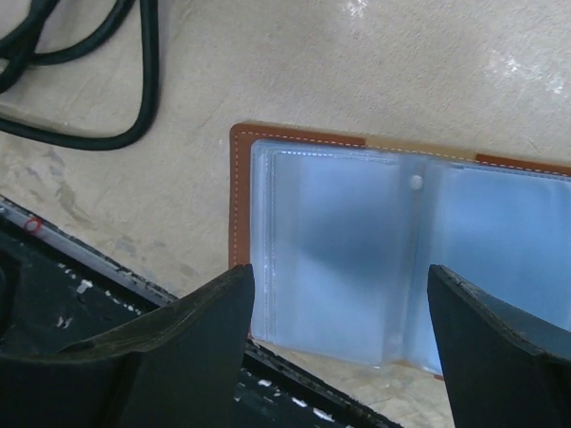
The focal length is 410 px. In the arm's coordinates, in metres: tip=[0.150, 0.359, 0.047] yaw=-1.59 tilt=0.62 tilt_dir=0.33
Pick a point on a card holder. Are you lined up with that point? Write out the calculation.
Card holder: at (358, 209)
Where the gripper would land if it went straight down: (355, 254)
Gap right in the picture ≈ 0.001 m
Gap up in the picture ≈ 0.019 m
Picture right, in the arm's axes = (cos(yaw), sin(yaw)) = (cos(-1.59), sin(-1.59)) = (-0.019, -1.000)
Picture up, in the arm's axes = (-sin(yaw), cos(yaw)) = (1.000, -0.019)
Move = gap right * picture right + gap up * picture up = 0.001 * (-0.019, -1.000) + 0.019 * (1.000, -0.019) = (0.019, -0.001) m
New position = tip + move = (0.150, 0.359) + (0.019, -0.001) = (0.169, 0.358) m
Distance to move = sqrt(0.019^2 + (-0.001)^2) = 0.019 m
Lined up (within 0.02 m)? 0.019 < 0.02, so yes
